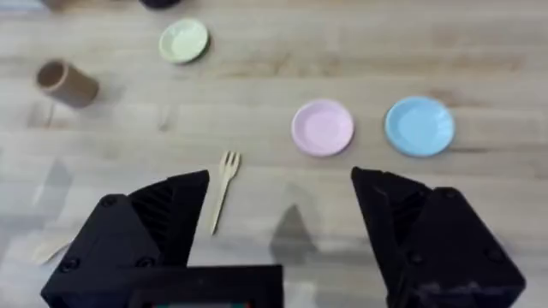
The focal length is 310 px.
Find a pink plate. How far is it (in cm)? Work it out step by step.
Pixel: (321, 128)
Edge pixels: (291, 128), (354, 128)
Span in the image = 354 - 291 = 63 px
Actual span ≈ 8.0 cm
Distance = focal length · actual span / span in the image = 310 · 8.0 / 63 = 39.4 cm
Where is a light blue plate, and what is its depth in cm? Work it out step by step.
Pixel: (419, 125)
Edge pixels: (384, 126), (455, 126)
Span in the image = 455 - 384 = 71 px
Actual span ≈ 8.2 cm
Distance = focal length · actual span / span in the image = 310 · 8.2 / 71 = 35.8 cm
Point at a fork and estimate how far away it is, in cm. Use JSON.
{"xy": [223, 190], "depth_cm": 41.3}
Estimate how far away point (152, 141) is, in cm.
45.4
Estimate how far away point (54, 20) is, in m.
0.567
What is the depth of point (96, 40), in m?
0.534
